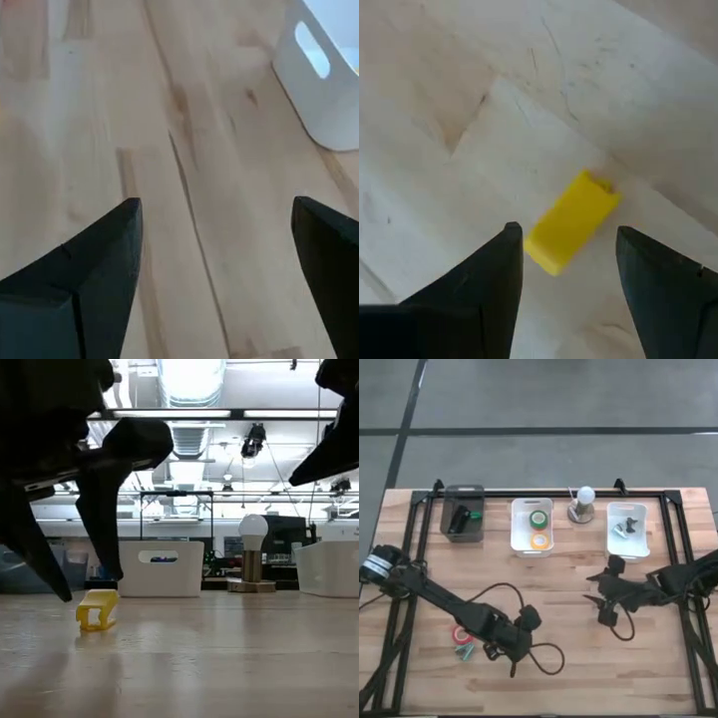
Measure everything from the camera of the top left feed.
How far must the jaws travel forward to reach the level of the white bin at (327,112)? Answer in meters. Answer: 0.181 m
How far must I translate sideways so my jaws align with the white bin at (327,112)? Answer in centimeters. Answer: right 9.5 cm
